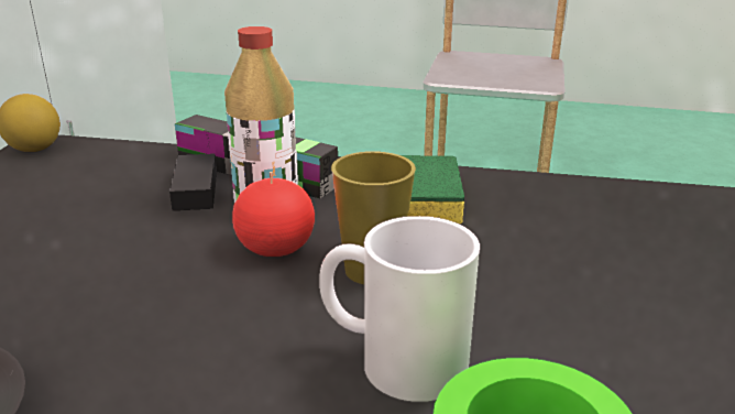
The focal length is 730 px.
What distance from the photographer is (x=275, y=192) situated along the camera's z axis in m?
0.62

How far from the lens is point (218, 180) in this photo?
0.80 meters

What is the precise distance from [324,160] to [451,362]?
322 millimetres

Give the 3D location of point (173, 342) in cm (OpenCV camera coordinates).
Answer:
(-14.4, 10.0, 54.0)

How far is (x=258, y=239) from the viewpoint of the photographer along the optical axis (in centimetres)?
61.8

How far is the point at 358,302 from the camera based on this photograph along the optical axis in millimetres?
588

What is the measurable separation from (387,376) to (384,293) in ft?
0.21

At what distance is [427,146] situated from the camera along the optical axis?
238.7 cm

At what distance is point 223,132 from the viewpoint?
2.608 feet

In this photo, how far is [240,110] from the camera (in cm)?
65.2

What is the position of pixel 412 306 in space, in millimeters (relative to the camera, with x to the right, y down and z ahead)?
(28, 62, 450)

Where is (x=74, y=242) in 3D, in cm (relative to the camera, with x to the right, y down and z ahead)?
(-26.8, 3.3, 67.3)

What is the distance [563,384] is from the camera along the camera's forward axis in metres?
0.43

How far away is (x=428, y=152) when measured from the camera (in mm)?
2395
